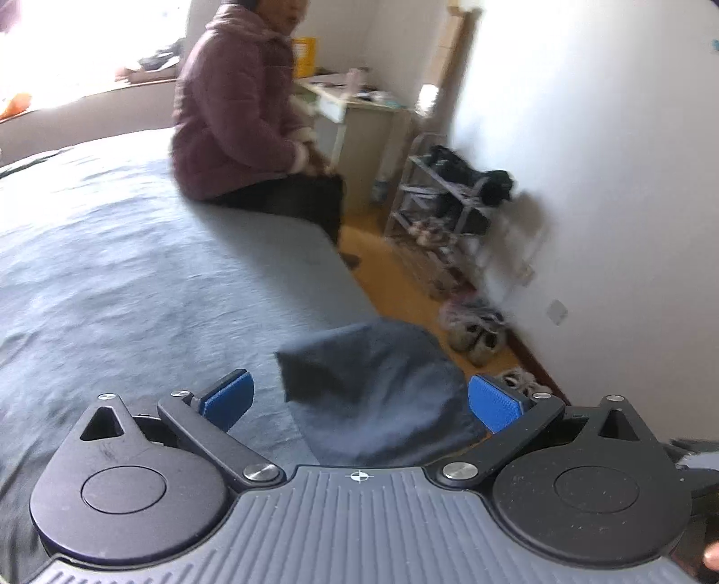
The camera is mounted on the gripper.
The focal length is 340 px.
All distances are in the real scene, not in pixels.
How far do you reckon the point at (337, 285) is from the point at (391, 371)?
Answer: About 302 millimeters.
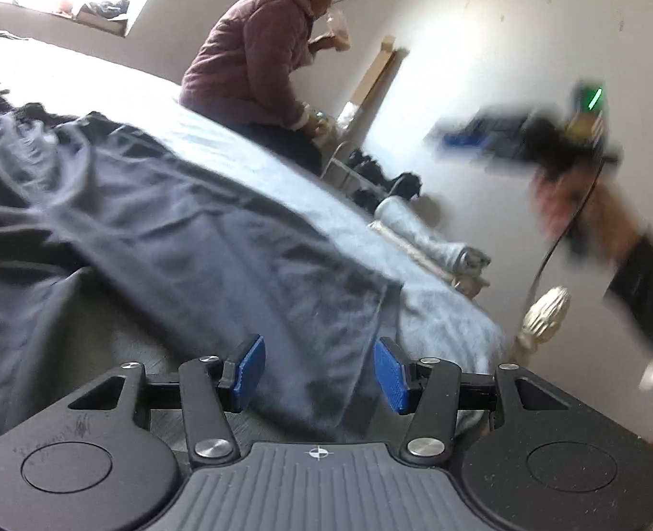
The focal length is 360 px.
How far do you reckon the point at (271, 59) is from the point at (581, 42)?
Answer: About 1629 millimeters.
